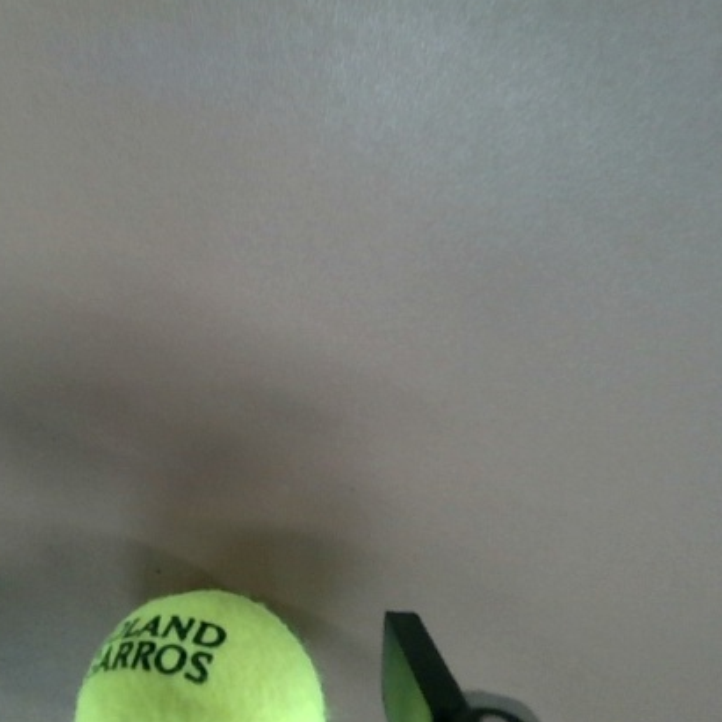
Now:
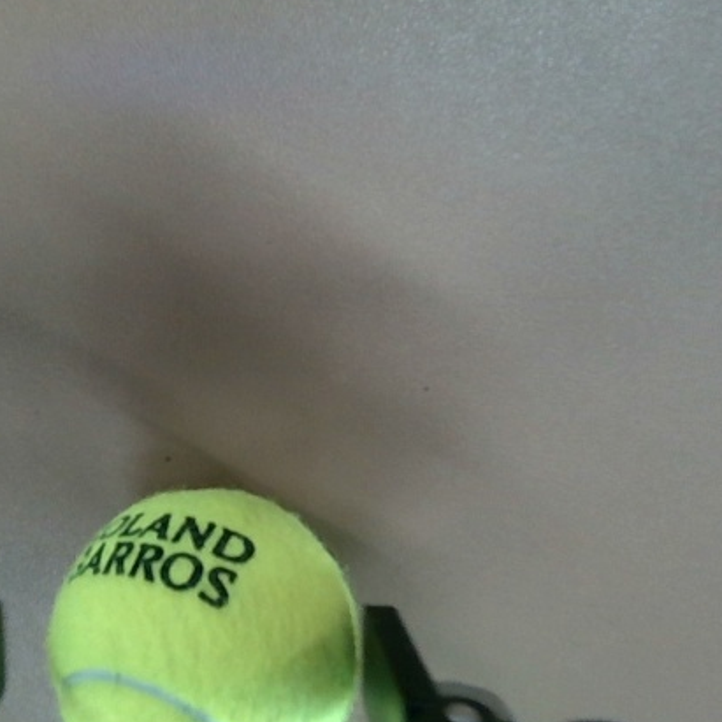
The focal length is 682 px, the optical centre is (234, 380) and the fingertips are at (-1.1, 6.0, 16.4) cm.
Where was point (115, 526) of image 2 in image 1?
[119, 630]
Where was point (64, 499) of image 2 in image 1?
[79, 616]
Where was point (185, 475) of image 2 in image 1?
[174, 583]
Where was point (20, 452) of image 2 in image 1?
[40, 580]
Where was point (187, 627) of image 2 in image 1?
[178, 701]
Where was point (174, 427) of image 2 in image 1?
[161, 545]
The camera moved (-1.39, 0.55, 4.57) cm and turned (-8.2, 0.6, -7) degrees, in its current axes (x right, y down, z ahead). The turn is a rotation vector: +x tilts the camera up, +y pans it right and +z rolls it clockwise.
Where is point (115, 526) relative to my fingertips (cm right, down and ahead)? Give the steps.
Match in image 1: (119, 630)
Lens distortion: small
Without the rotation = (119, 630) rotated by (8.2, -0.6, 7) degrees = (94, 509)
Shift in x = 94 - 115 = -21 px
Pixels from centre = 94 - 234 = -140 px
Depth = (focal length * move right - pixels from centre * move ahead) / shift = (682 * (-1.39) - (-140) * 4.57) / (-21) = (-947.98 - (-639.8)) / (-21) = -308.18 / (-21) = 14.7 cm
Right of the camera = (x - centre x) * depth / focal length = (115 - 234) * 14.7 / 682 = -2.6 cm
Down from the camera = (y - centre y) * depth / focal length = (526 - 380) * 14.7 / 682 = 3.1 cm
Offset = (right, down, depth) - fingertips = (-2.6, 3.1, 14.7) - (-1.1, 6.0, 16.4) = (-1.5, -2.9, -1.7) cm
Is that point where the fingertips would close? no
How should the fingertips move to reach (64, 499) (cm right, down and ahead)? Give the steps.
Match in image 1: (79, 616)
Lens distortion: small
Without the rotation = (79, 616) rotated by (8.2, -0.6, 7) degrees = (56, 492)
Shift in x = 56 - 64 = -8 px, too small to triangulate
Depth ~ 17.9 cm
Right of the camera = (x - centre x) * depth / focal length = (64 - 234) * 17.9 / 682 = -4.5 cm
Down from the camera = (y - centre y) * depth / focal length = (499 - 380) * 17.9 / 682 = 3.1 cm
Offset = (right, down, depth) - fingertips = (-4.5, 3.1, 17.9) - (-1.1, 6.0, 16.4) = (-3.4, -2.9, 1.5) cm
Is that point where the fingertips would close? no
